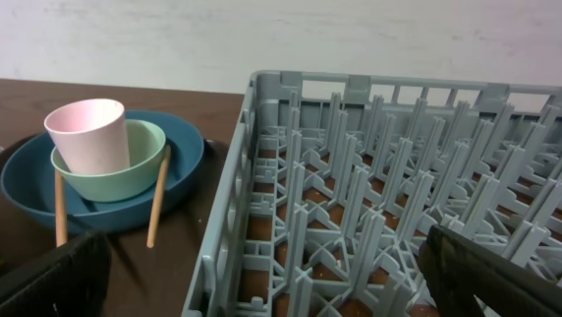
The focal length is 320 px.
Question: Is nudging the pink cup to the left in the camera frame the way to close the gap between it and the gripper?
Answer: No.

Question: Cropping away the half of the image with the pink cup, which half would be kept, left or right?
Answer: Right.

